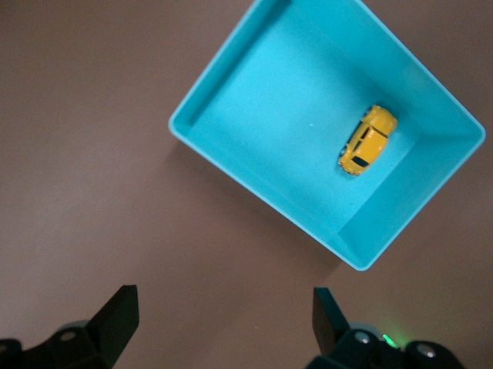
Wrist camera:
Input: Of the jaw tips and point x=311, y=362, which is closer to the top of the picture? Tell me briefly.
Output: The jaw tips are closer to the top edge than point x=311, y=362.
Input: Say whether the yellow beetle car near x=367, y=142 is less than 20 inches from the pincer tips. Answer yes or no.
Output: yes
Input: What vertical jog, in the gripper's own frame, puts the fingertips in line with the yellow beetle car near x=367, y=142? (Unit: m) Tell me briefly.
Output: The gripper should go 0.091 meters up.
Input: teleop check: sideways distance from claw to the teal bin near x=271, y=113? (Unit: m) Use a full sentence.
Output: Centering the tool tip on the teal bin near x=271, y=113 calls for a sideways translation of 0.048 meters to the right.
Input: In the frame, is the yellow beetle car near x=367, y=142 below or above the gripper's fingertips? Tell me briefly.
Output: In the frame, the yellow beetle car near x=367, y=142 is above the gripper's fingertips.
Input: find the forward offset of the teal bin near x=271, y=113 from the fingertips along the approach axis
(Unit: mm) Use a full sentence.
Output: To be level with the teal bin near x=271, y=113, the gripper must still advance 296 millimeters.
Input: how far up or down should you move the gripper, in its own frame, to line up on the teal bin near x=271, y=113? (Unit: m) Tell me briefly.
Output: Shift 0.134 meters up.
